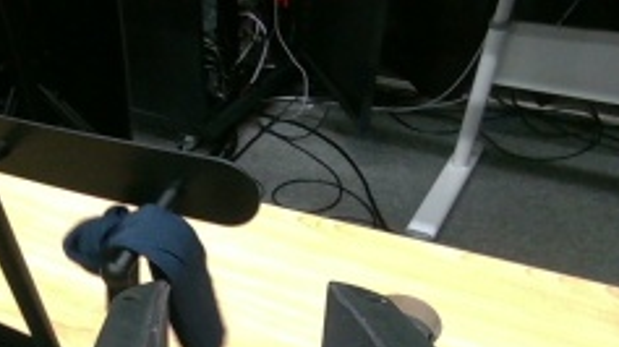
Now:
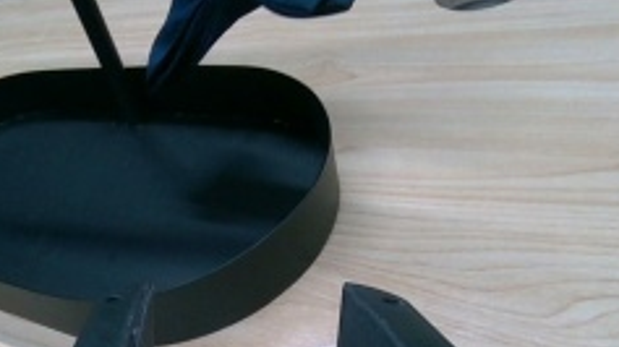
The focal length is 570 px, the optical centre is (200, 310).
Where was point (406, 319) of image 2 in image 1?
on the gripper
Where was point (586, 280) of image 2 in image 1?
out of view
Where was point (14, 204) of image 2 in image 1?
out of view
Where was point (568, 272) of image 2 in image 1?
out of view
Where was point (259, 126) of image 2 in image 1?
out of view
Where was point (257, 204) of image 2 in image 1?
out of view
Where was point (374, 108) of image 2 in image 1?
out of view
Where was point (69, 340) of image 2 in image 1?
out of view
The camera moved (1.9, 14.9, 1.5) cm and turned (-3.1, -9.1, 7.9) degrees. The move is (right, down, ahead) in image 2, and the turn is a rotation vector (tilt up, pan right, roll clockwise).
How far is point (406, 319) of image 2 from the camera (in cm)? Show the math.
In image 1: it moves with the camera, so can't triangulate
Depth by eye: about 8.8 cm
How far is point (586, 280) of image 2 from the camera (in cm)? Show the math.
In image 1: out of view, so can't triangulate
Depth by eye: about 18.5 cm
